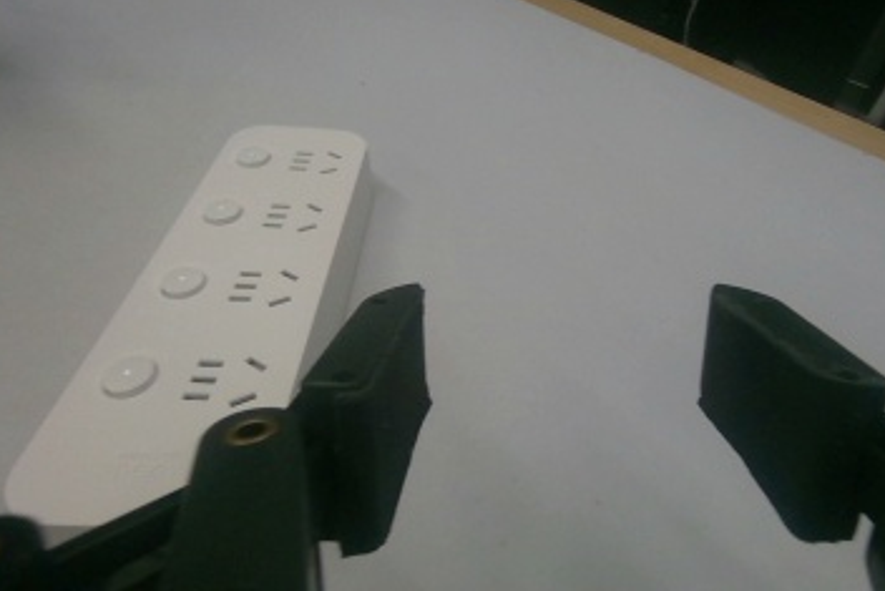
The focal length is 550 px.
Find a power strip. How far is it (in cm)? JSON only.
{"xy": [230, 318], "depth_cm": 19.2}
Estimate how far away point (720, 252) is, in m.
0.298
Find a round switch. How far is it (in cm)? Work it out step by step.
Location: (129, 375)
Endpoints: (104, 377), (157, 377)
Apparent size = 157 - 104 = 53 px
Physical size ~ 1.6 cm
Distance = focal length * physical size / apparent size = 550 * 1.6 / 53 = 16.6 cm
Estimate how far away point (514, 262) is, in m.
0.275
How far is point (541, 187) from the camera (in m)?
0.323
